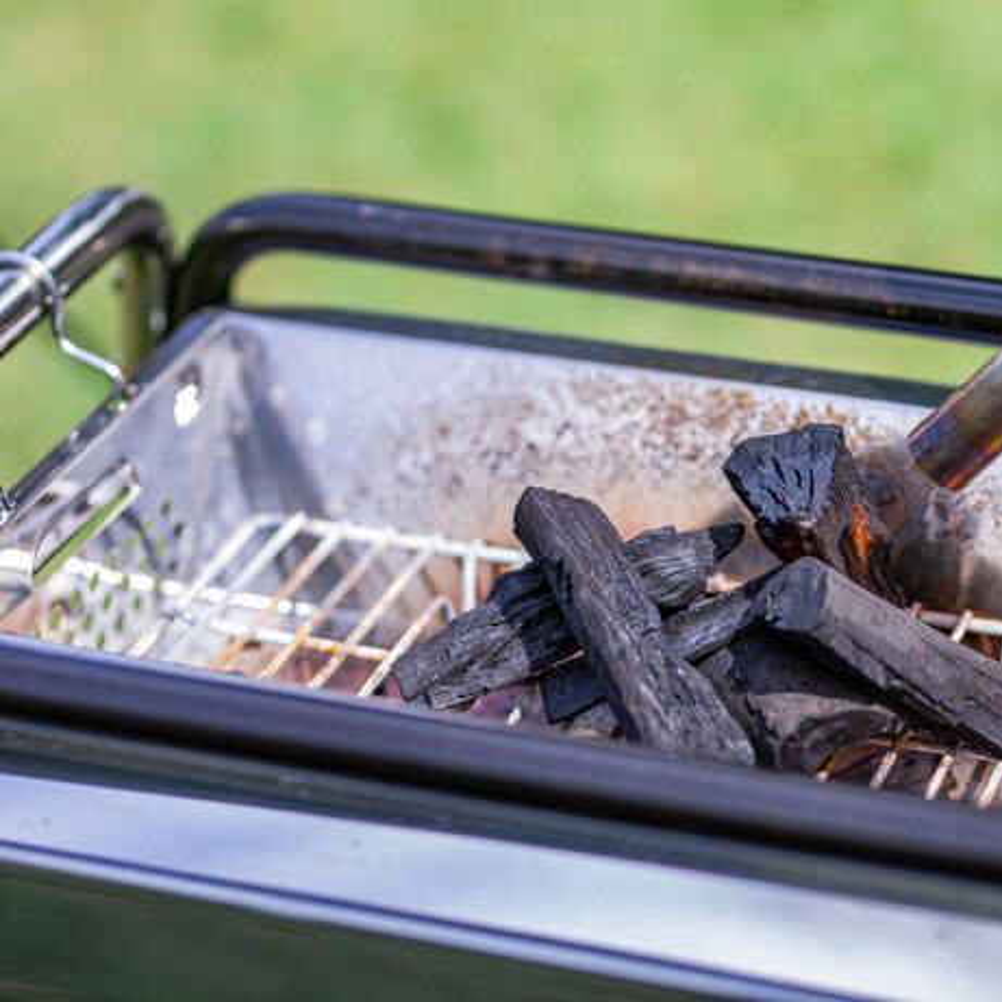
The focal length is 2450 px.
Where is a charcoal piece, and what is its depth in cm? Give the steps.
Pixel: (540, 624)
Endpoints: (401, 685), (740, 529)
Size in the image = sqrt((740 - 401)**2 + (685 - 529)**2) = 373 px
Physical size ~ 10.0 cm
Distance = focal length * physical size / size in the image = 2450 * 10.0 / 373 = 65.7 cm
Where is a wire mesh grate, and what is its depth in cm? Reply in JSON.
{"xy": [420, 583], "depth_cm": 74.4}
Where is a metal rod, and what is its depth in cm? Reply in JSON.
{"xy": [824, 292], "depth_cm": 71.5}
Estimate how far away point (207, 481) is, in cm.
75.3
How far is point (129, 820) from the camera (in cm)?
57.4
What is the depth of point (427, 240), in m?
0.741
